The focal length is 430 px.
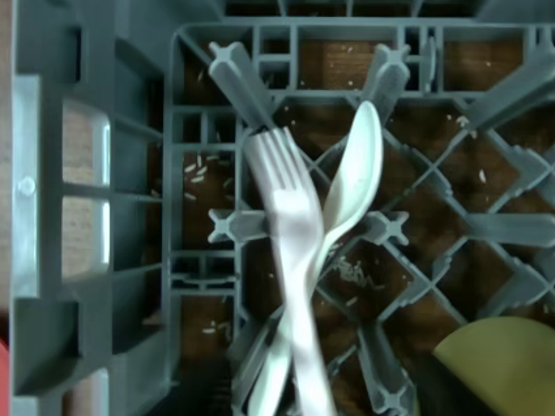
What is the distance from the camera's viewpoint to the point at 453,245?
7.78 inches

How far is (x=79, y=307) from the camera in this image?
15.3 cm

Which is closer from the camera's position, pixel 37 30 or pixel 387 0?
pixel 37 30

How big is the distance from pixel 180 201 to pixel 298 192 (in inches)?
3.38

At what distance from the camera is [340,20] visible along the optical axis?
8.04 inches

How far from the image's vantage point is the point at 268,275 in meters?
0.215

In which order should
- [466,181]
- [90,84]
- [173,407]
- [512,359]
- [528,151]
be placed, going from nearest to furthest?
[173,407]
[512,359]
[90,84]
[528,151]
[466,181]

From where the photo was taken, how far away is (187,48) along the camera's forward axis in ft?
0.722

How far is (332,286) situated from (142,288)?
3.56 inches

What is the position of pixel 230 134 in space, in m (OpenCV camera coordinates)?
(-0.023, -0.037, 0.219)

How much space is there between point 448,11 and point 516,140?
72 millimetres

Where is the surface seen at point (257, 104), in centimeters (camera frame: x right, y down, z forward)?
(-0.7, -3.8, 16.0)

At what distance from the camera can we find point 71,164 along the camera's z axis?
0.234 meters

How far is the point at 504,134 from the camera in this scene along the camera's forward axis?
0.202 metres

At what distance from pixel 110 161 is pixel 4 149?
11.3 cm

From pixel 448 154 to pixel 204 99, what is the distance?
5.02 inches

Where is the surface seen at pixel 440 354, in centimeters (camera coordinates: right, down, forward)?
(6.4, 5.8, 16.0)

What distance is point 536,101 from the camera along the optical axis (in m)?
0.146

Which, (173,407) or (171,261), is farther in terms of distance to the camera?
(171,261)

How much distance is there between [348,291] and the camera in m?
0.214

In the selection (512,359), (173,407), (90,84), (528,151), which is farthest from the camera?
(528,151)

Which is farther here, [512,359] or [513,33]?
[513,33]

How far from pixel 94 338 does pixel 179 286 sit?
0.195 ft
